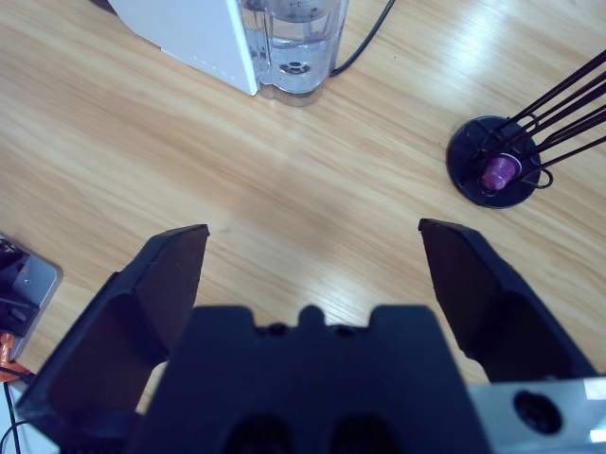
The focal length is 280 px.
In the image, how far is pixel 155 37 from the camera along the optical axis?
30.6 centimetres

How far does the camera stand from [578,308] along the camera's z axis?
1.043 feet

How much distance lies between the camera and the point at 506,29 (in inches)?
13.82

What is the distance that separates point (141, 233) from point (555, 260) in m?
0.469

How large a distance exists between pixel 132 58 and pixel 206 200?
7.67 inches

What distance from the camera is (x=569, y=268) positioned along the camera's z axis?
1.058 ft

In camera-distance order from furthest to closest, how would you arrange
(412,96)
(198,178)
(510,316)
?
(412,96) > (198,178) > (510,316)

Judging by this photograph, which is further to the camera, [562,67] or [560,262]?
[562,67]

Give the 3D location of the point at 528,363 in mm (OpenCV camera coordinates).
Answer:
(53, 30, 67)

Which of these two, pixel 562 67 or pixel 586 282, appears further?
pixel 562 67

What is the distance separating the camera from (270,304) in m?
0.303

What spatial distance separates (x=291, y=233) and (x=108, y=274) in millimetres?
199

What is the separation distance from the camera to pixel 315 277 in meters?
0.309

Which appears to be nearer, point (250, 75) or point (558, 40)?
point (250, 75)

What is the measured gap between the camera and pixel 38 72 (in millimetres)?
319

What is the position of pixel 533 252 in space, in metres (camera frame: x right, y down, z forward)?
(0.258, 0.014, 0.323)

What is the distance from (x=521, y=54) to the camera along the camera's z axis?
348 millimetres

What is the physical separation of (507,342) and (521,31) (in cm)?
46.2

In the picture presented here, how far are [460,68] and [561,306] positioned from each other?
307mm

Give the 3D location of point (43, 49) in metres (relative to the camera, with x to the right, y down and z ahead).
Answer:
(-0.324, -0.231, 0.322)

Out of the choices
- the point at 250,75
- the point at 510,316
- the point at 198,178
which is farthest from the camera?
the point at 198,178

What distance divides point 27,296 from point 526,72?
24.83 inches

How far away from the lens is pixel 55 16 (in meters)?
0.327
